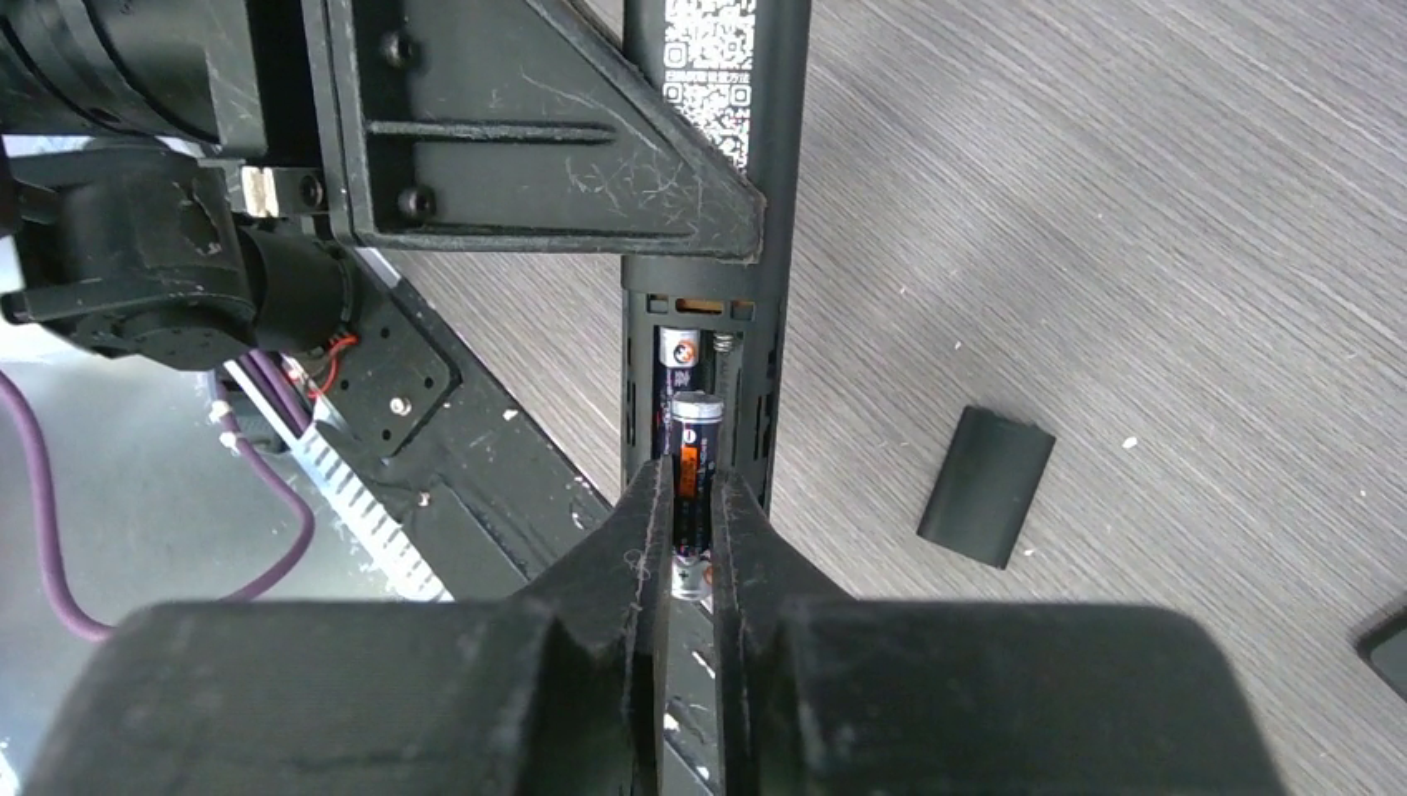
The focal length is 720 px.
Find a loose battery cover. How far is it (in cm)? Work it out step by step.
Position in the image: (986, 485)
Endpoints: (959, 552), (1011, 419)
Apparent size = √((1011 - 959)² + (552 - 419)²) = 143 px
True size ≈ 6.2 cm
Distance from the camera = focal length × true size / apparent size = 720 × 6.2 / 143 = 31.2 cm
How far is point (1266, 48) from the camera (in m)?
0.28
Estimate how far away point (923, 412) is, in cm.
32.2
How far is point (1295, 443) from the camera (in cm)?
28.1
